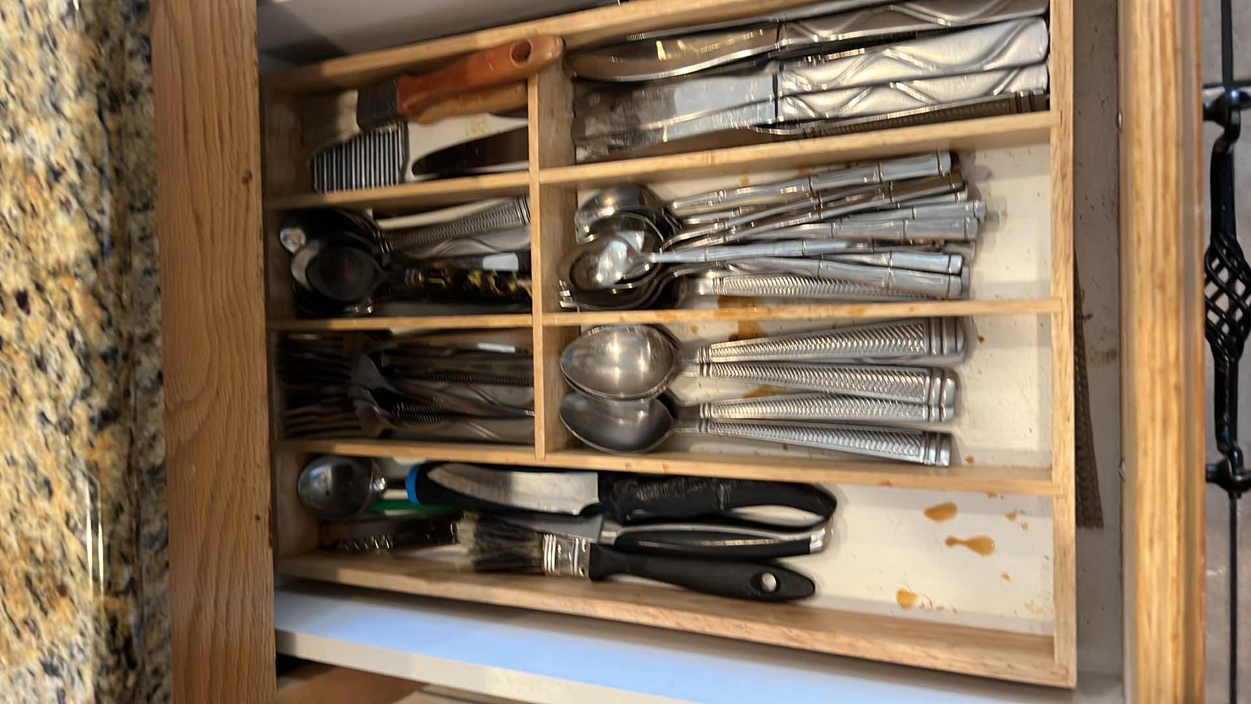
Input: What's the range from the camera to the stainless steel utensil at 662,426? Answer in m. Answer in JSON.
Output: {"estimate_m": 0.461}
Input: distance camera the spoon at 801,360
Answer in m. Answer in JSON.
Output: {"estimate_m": 0.441}
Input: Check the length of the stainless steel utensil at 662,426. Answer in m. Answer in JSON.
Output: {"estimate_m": 0.197}
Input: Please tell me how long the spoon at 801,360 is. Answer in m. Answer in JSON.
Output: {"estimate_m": 0.197}
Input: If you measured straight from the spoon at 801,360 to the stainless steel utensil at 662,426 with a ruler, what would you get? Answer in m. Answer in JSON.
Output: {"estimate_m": 0.077}
